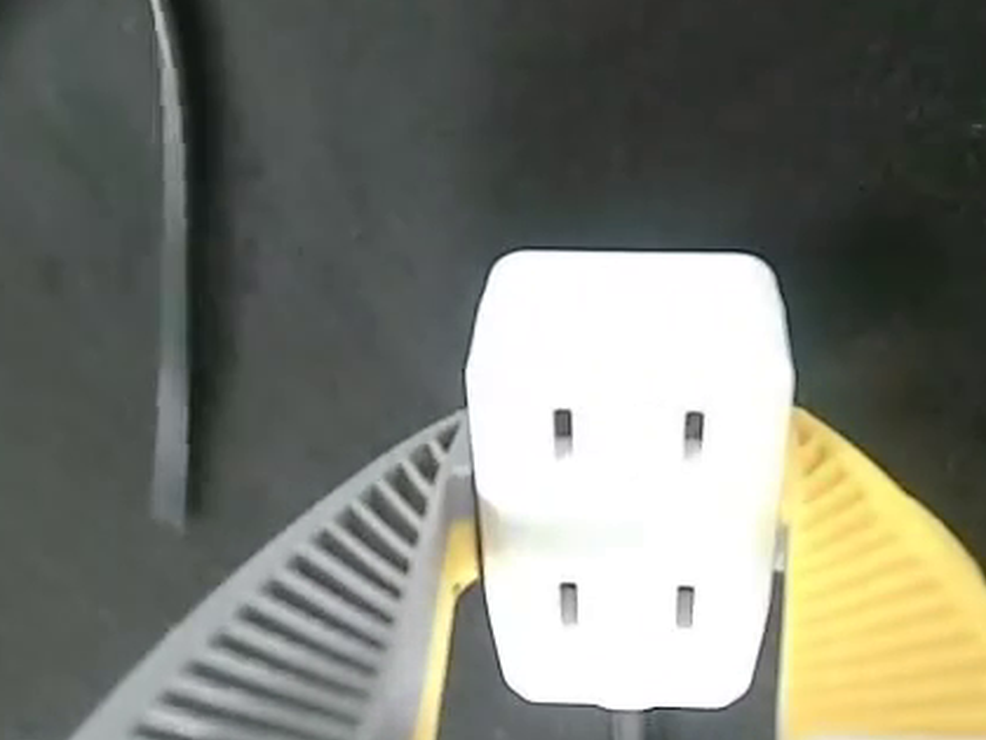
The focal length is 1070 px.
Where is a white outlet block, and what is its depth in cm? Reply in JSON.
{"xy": [630, 377], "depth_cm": 10.5}
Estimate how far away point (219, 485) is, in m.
0.154
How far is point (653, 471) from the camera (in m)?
0.110
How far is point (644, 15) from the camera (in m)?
0.132
